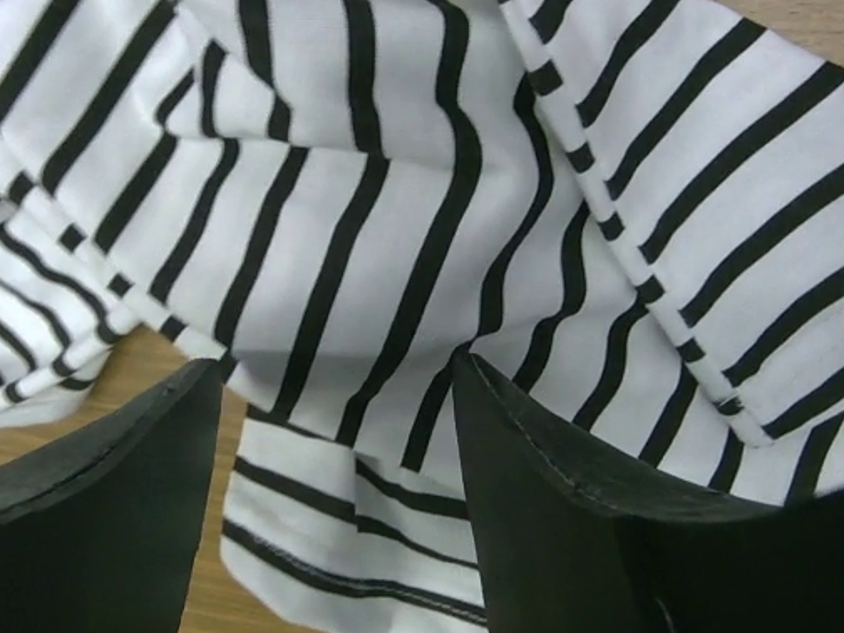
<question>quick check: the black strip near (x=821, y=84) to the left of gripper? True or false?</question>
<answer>False</answer>
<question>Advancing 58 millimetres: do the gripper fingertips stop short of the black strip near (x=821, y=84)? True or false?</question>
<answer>False</answer>
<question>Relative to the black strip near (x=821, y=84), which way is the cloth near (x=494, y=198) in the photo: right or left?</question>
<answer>Left</answer>
